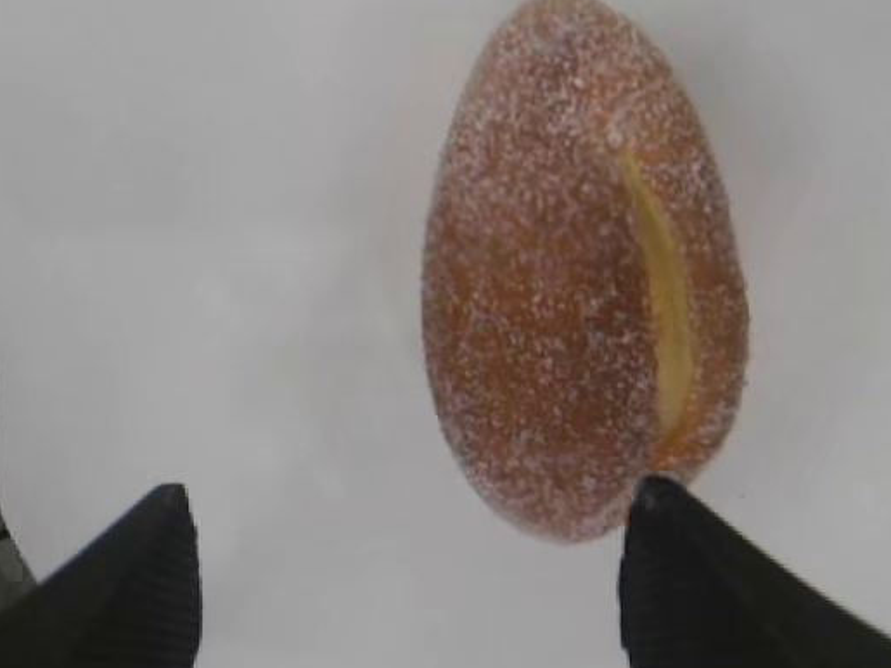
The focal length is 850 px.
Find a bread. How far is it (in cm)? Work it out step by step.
Pixel: (583, 265)
Edge pixels: (423, 268), (739, 268)
Size in the image = 739 - 423 = 316 px
Physical size ≈ 5.7 cm
Depth = focal length * physical size / size in the image = 850 * 5.7 / 316 = 15.3 cm
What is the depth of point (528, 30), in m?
0.160
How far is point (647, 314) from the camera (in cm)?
15.0
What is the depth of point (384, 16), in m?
0.194
